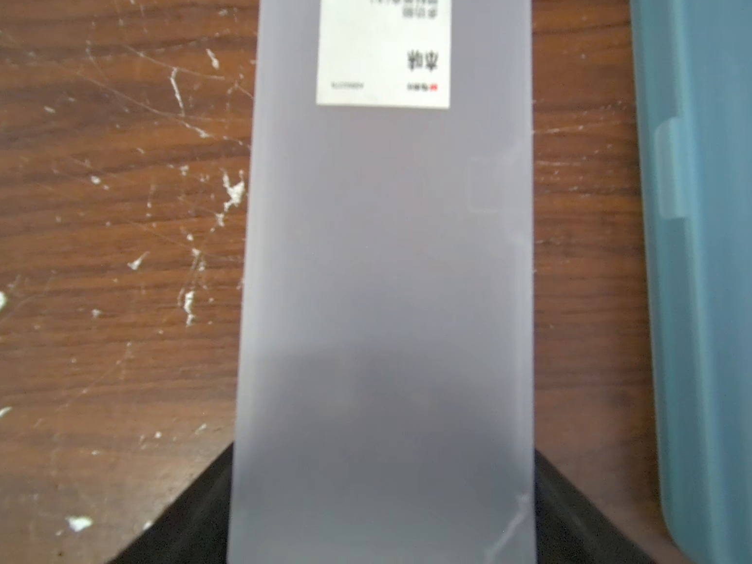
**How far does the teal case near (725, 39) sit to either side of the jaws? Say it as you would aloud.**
One hundred millimetres to the right.

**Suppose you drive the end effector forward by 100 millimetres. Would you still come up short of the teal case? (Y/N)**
N.

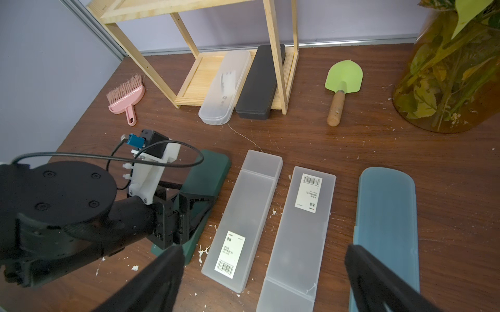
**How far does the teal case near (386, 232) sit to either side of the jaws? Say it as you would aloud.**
One hundred eighty-one millimetres to the right.

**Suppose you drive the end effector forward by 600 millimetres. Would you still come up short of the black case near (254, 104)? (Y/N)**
N.

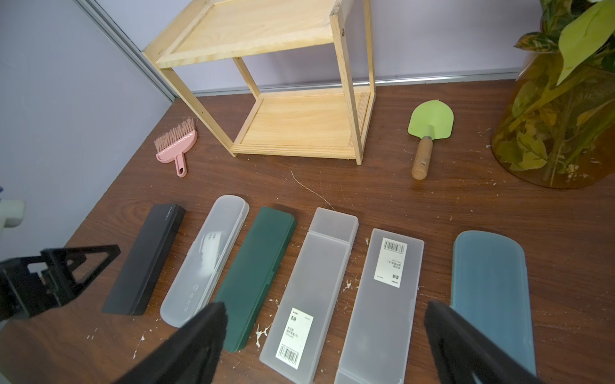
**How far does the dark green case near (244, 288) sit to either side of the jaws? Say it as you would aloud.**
One hundred sixteen millimetres to the left.

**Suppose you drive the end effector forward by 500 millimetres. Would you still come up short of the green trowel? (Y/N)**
N.

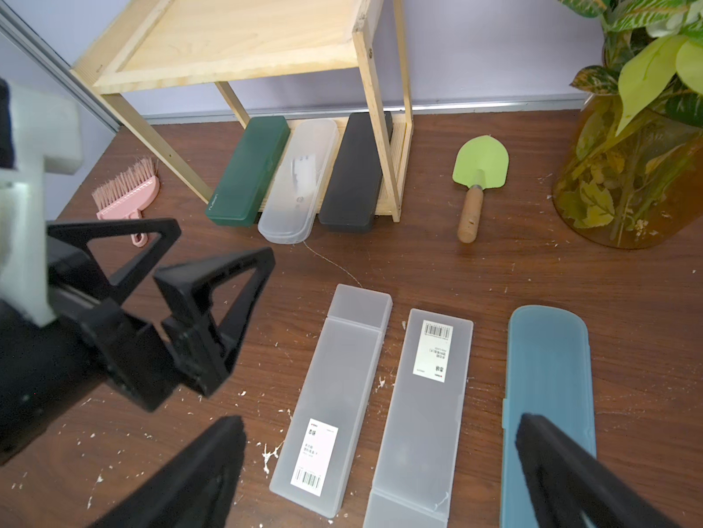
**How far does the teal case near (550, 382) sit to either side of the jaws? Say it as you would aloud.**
One hundred seventy-seven millimetres to the right.

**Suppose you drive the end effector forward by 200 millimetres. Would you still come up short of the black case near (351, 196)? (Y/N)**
Y.

